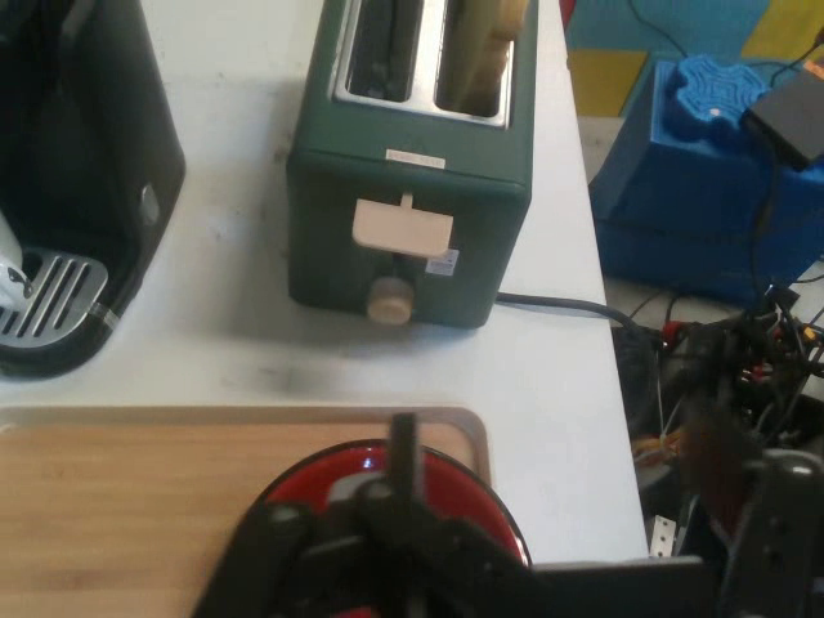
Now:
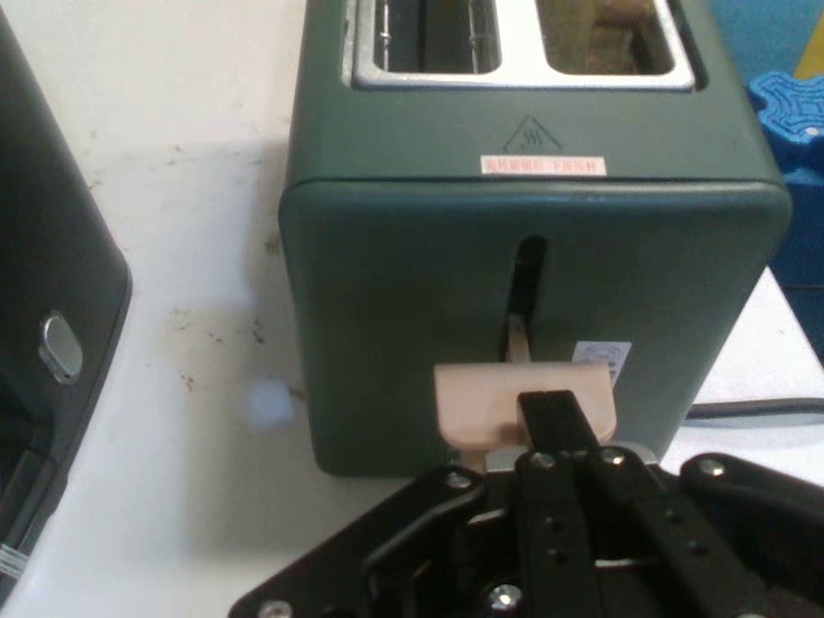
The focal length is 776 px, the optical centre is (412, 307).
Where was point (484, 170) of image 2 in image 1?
[387, 157]
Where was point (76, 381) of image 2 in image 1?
[154, 225]
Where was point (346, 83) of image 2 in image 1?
[329, 97]
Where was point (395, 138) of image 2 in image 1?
[347, 133]
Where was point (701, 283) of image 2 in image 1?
[489, 227]
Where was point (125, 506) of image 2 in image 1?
[175, 301]
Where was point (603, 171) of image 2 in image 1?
[443, 166]
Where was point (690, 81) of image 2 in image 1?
[504, 123]
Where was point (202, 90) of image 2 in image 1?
[242, 31]
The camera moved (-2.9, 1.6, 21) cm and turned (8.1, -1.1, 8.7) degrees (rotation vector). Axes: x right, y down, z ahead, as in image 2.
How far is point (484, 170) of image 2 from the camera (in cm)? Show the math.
In image 1: (387, 157)
Lens distortion: small
Without the rotation = (387, 157) rotated by (-8.1, 1.1, -8.7) degrees = (388, 272)
Parallax in y = 272 − 170 = 102 px
Pixels from centre = 272 − 307 = -35 px
Depth = (focal length × move down − pixels from centre × move ahead) / parallax = (776 × 1.6 − (-35) × 21) / 102 = (1241.6 − (-735)) / 102 = 1976.6 / 102 = 19.4 cm
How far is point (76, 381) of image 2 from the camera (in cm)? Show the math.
In image 1: (154, 225)
Lens distortion: small
Without the rotation = (154, 225) rotated by (-8.1, 1.1, -8.7) degrees = (170, 373)
Parallax in x = 170 − 76 = 94 px
Pixels from centre = 170 − 412 = -242 px
Depth = (focal length × move right − pixels from centre × move ahead) / parallax = (776 × (-2.9) − (-242) × 21) / 94 = (-2250.4 − (-5082)) / 94 = 2831.6 / 94 = 30.1 cm
